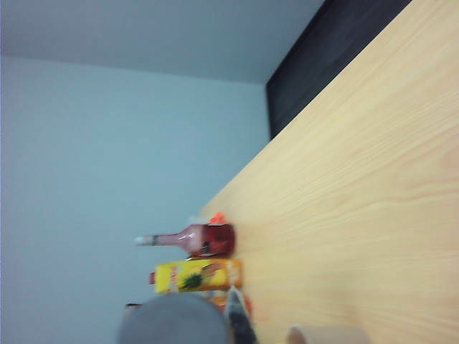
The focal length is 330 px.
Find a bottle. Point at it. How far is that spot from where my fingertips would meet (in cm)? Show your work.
Where the fingertips would meet: pixel (203, 297), depth ≈ 9.6 cm
Bottle: pixel (208, 239), depth ≈ 94.8 cm
Forward = object depth − fingertip depth = 94.8 − 9.6 = 85.2 cm
Right of the fingertips ≈ -6.5 cm
Down from the fingertips ≈ 16.3 cm
Total distance = √(forward² + right² + down²) = √(85.2² + (-6.5)² + 16.3²) = 87.0 cm
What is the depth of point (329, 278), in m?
0.511
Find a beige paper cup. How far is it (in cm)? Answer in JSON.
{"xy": [349, 332], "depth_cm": 42.2}
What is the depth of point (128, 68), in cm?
197.8
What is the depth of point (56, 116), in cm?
174.3
